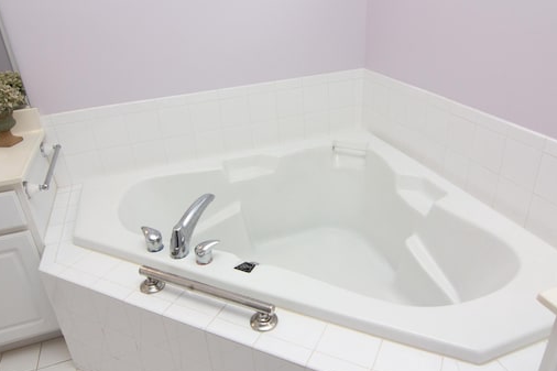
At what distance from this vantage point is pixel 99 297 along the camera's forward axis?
1.34 m

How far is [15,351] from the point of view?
181 cm

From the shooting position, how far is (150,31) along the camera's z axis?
71.7 inches

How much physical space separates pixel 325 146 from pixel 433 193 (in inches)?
25.1

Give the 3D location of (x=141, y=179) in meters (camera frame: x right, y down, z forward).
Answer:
(-0.62, -0.03, 1.92)

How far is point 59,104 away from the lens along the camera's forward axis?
1.84 meters

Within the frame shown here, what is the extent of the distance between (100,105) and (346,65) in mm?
1215

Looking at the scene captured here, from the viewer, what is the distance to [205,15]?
1.86 m

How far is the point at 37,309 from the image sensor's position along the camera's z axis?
1.69 metres

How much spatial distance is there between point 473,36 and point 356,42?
2.51ft

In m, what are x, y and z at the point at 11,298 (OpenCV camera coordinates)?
(-1.03, 0.44, 1.64)

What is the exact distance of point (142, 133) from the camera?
77.3 inches

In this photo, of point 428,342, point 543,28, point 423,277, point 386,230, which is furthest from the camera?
point 386,230

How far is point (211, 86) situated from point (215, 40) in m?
0.21

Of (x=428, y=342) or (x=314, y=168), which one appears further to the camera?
(x=314, y=168)

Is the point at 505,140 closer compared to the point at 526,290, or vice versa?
the point at 526,290

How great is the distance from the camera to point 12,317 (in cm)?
167

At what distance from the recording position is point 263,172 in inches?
82.1

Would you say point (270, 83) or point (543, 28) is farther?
point (270, 83)

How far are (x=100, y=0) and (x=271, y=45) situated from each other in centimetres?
76

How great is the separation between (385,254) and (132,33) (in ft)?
4.93

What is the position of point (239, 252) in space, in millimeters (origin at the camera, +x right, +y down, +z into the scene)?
(-185, 319, 2000)

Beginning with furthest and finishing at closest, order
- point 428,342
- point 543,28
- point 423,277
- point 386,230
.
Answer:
point 386,230 → point 423,277 → point 543,28 → point 428,342
